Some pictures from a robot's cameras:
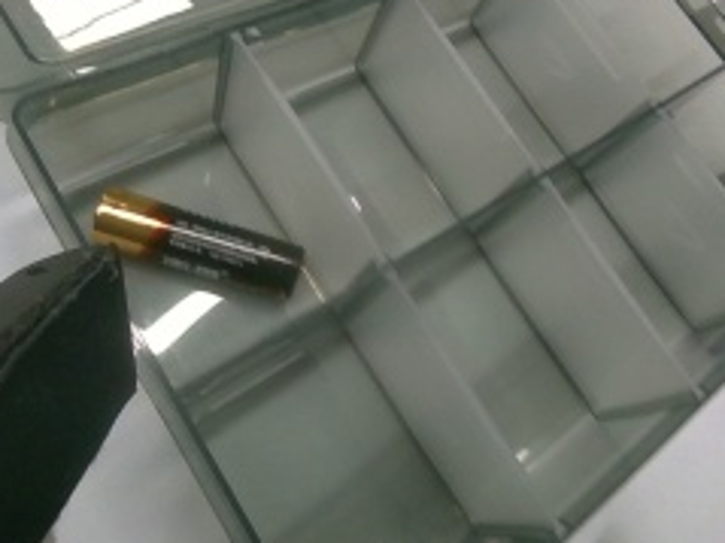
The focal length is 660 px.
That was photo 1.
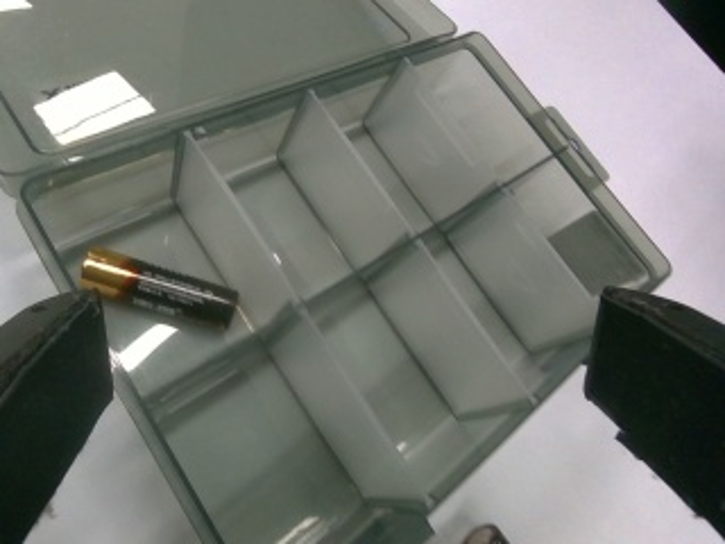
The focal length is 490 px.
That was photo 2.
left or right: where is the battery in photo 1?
Left.
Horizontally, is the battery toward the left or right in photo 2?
Left.
